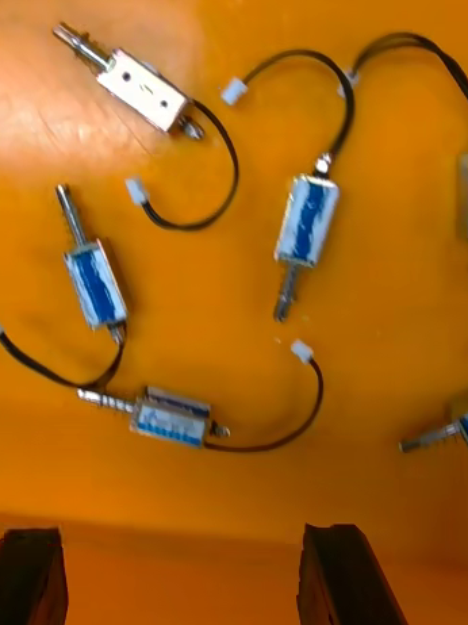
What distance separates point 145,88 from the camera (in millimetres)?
172

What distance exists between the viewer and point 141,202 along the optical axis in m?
0.181

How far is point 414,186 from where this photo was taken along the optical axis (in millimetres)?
198

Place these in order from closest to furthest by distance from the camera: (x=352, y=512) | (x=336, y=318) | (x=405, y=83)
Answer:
(x=405, y=83) → (x=336, y=318) → (x=352, y=512)

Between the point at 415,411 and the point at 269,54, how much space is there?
0.486ft

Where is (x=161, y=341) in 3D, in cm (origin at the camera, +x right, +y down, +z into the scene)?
(-2.9, 1.1, 21.0)

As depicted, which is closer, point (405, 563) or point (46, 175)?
point (46, 175)

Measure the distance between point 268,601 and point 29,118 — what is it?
0.204 meters

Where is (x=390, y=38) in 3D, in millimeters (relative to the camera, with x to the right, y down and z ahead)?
(53, -93, 181)

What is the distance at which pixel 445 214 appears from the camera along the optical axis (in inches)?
7.93

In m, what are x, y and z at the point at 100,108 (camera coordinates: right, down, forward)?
(-0.048, -0.074, 0.186)

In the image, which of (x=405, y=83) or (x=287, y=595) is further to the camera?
(x=287, y=595)

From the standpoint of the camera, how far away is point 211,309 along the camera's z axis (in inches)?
8.16

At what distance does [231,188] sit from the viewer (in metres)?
0.195

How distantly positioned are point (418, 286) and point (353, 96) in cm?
7.4

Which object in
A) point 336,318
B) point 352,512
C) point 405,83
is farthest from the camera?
point 352,512

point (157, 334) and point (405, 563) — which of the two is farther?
point (405, 563)

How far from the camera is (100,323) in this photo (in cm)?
19.3

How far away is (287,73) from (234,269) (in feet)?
0.238

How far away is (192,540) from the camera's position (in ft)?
0.764

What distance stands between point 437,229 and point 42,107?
0.498 ft

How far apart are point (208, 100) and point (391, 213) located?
0.078 meters

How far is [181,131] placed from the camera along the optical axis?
18.9cm
